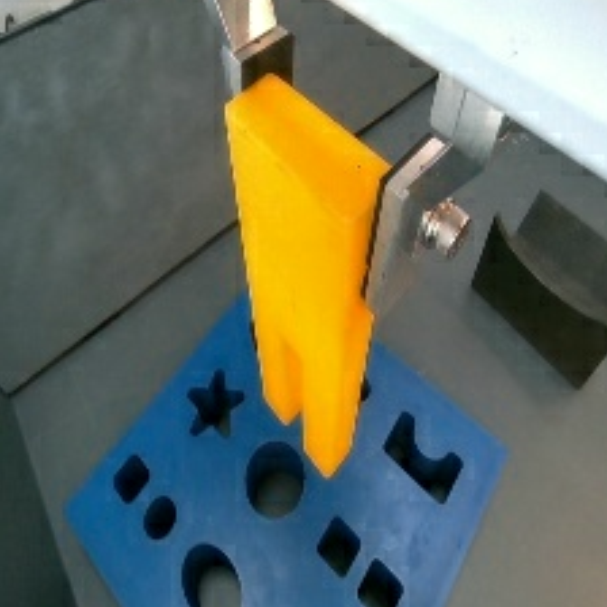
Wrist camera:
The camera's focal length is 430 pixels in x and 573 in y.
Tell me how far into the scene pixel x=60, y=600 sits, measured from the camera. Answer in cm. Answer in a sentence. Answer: I'd estimate 30.3cm.
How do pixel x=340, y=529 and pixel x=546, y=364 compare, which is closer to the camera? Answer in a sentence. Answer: Pixel x=340, y=529 is closer to the camera.
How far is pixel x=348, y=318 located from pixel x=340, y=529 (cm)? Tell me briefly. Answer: roughly 20.0cm
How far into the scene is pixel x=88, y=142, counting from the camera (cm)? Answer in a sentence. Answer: It's roughly 40.7cm from the lens.
